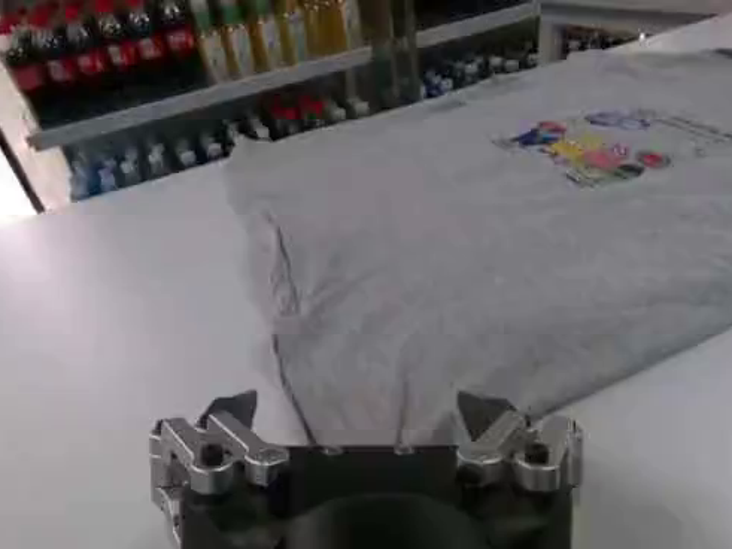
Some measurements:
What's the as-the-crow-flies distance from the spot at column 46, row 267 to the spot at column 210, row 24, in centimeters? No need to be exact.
about 97cm
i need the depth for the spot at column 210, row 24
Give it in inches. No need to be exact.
about 46in
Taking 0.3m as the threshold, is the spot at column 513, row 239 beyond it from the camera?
yes
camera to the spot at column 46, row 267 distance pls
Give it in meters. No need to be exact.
about 0.42m
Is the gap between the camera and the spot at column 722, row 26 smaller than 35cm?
no
